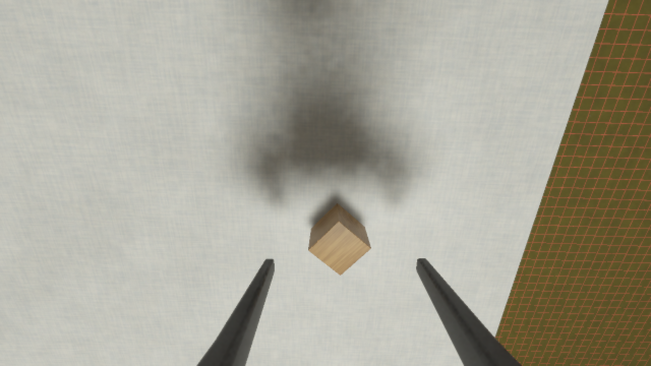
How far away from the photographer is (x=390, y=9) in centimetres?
16.8

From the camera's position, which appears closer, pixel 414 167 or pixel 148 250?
pixel 414 167

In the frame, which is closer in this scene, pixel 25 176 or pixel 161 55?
pixel 161 55

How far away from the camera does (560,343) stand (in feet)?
3.662

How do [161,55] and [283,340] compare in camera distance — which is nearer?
[161,55]

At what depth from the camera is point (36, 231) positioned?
0.746 feet

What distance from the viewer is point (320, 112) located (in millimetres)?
190

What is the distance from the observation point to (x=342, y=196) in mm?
213

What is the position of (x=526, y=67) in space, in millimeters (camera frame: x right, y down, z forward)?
(151, -87, 178)

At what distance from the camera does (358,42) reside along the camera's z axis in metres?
0.175

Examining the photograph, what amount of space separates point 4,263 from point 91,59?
0.236m

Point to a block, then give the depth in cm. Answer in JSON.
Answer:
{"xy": [339, 240], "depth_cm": 18.6}

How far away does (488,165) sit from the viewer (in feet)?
0.663

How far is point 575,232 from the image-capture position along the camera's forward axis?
0.935 m

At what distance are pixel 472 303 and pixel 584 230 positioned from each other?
43.44 inches

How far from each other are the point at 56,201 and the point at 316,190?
0.786 feet

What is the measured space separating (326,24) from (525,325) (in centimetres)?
150.5

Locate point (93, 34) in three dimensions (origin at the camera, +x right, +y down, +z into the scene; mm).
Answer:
(-172, -110, 175)
